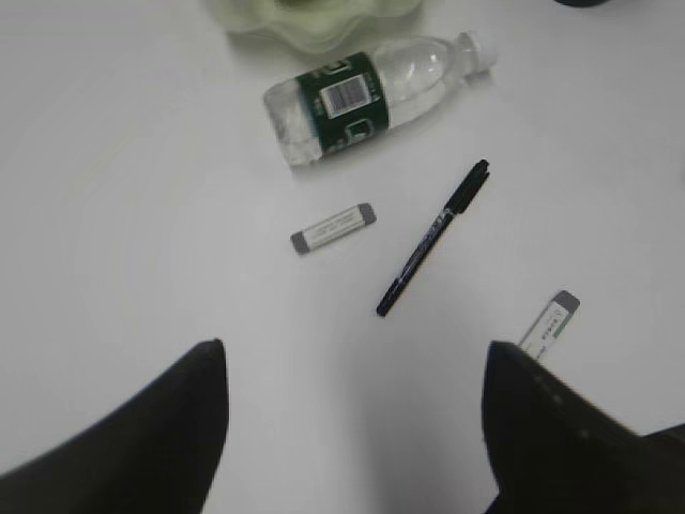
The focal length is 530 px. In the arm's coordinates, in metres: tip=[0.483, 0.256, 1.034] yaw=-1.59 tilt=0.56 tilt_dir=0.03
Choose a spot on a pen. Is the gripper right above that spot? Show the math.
Pen: pixel (476, 177)
Spot straight below the gripper: (358, 356)
Error right in the image ~ 0.087 m
Error up in the image ~ 0.133 m
Image right, in the arm's axes = (cos(yaw), sin(yaw)) = (cos(-1.59), sin(-1.59)) = (-0.019, -1.000)
Image up, in the arm's axes = (-sin(yaw), cos(yaw)) = (1.000, -0.019)
Move = error right * image right + error up * image up = 0.087 * (-0.019, -1.000) + 0.133 * (1.000, -0.019) = (0.131, -0.090) m
Target = tip + move = (0.483, 0.256) + (0.131, -0.090) = (0.614, 0.166) m
Distance to move = sqrt(0.131**2 + (-0.090)**2) = 0.159 m
Lined up (within 0.02 m)? 0.159 >= 0.02, so no
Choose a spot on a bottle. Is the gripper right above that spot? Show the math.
Bottle: pixel (336, 106)
Spot straight below the gripper: (358, 356)
Error right in the image ~ -0.016 m
Error up in the image ~ 0.169 m
Image right, in the arm's axes = (cos(yaw), sin(yaw)) = (cos(-1.59), sin(-1.59)) = (-0.019, -1.000)
Image up, in the arm's axes = (-sin(yaw), cos(yaw)) = (1.000, -0.019)
Move = error right * image right + error up * image up = -0.016 * (-0.019, -1.000) + 0.169 * (1.000, -0.019) = (0.169, 0.013) m
Target = tip + move = (0.483, 0.256) + (0.169, 0.013) = (0.652, 0.269) m
Distance to move = sqrt(0.169**2 + 0.013**2) = 0.169 m
Lined up (within 0.02 m)? 0.169 >= 0.02, so no
